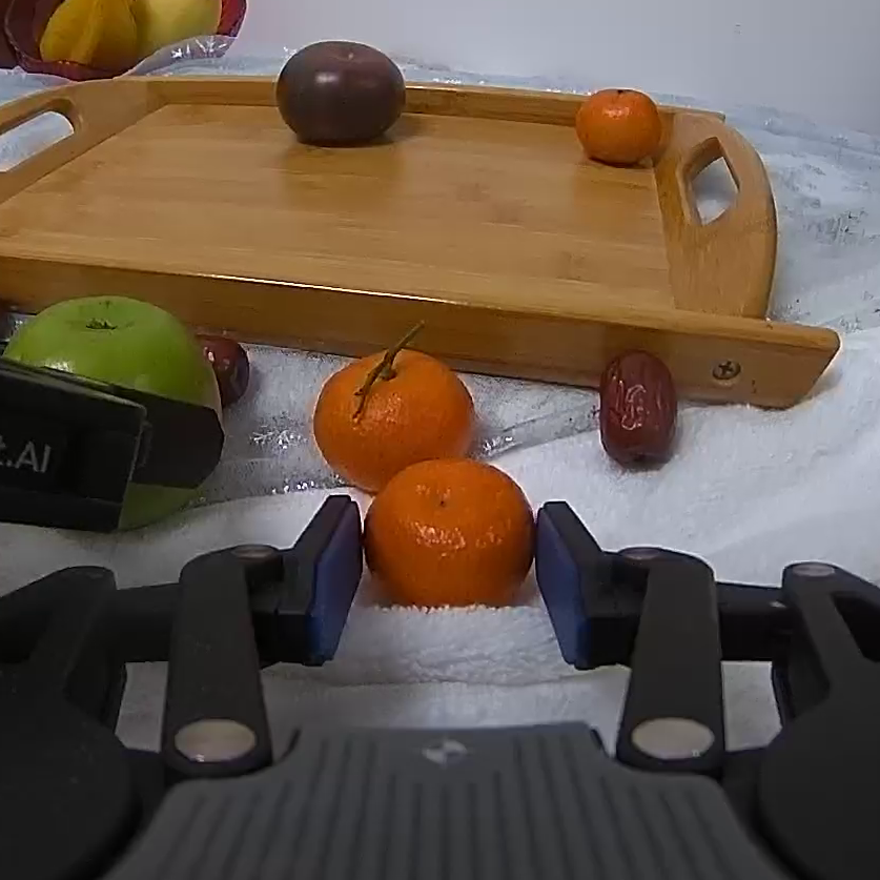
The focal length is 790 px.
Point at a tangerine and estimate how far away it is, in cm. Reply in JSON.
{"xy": [447, 531], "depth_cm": 13.5}
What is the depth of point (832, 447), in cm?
19.8
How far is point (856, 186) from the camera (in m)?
0.42
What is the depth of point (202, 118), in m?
0.43
